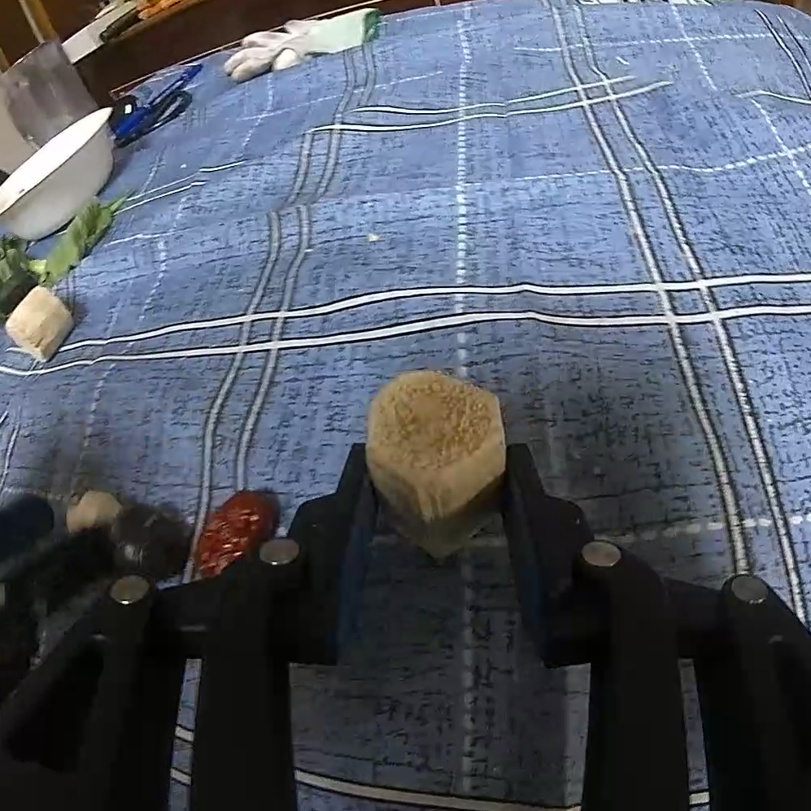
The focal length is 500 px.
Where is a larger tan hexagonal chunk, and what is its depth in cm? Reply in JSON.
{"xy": [434, 434], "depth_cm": 9.3}
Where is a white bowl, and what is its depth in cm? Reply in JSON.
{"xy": [68, 170], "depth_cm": 26.7}
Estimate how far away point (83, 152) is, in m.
0.272
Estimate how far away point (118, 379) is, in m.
0.173
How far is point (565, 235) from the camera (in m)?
0.169
